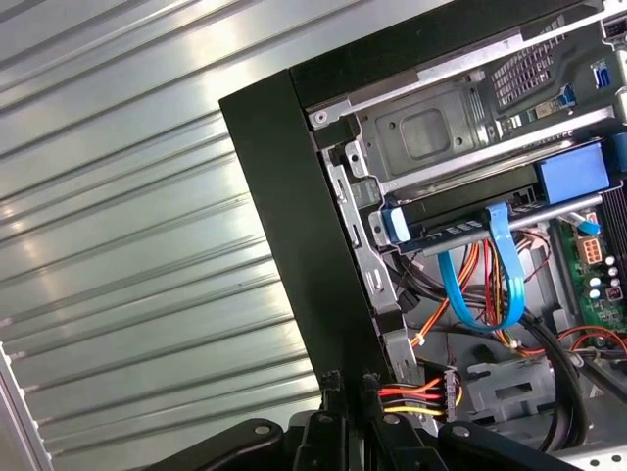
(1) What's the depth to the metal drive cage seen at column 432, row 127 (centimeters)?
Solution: 32.6
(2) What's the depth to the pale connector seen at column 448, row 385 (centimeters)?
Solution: 17.7
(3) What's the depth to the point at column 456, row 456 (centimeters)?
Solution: 10.4
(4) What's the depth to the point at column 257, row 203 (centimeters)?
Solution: 18.1
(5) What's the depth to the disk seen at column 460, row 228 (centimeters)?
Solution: 19.2
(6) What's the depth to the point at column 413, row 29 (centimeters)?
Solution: 16.0
